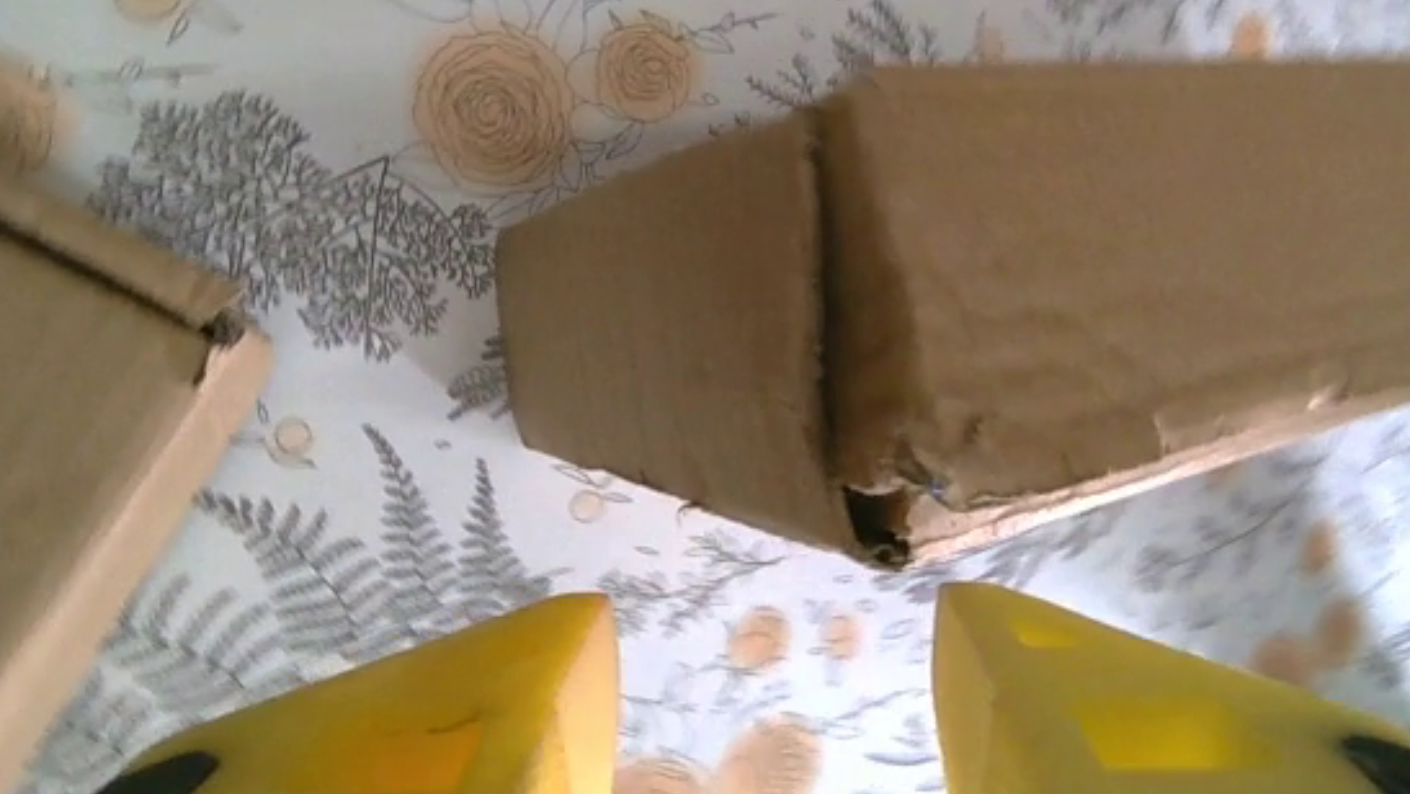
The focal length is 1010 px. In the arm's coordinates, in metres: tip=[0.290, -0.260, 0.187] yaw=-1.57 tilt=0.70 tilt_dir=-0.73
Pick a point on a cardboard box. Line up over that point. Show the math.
Cardboard box: pixel (94, 364)
Going straight down, the gripper lands at: (429, 448)
Gap right in the picture ≈ -0.065 m
Gap up in the picture ≈ 0.024 m
Picture right, in the arm's axes = (cos(yaw), sin(yaw)) = (cos(-1.57), sin(-1.57)) = (0.001, -1.000)
Picture up, in the arm's axes = (-sin(yaw), cos(yaw)) = (1.000, 0.001)
Move = gap right × picture right + gap up × picture up = -0.065 × (0.001, -1.000) + 0.024 × (1.000, 0.001) = (0.024, 0.065) m
Target = tip + move = (0.290, -0.260) + (0.024, 0.065) = (0.314, -0.195) m
Length of the move = √(0.024² + 0.065²) = 0.069 m
Already lined up (within 0.02 m)? 0.069 ≥ 0.02, so no
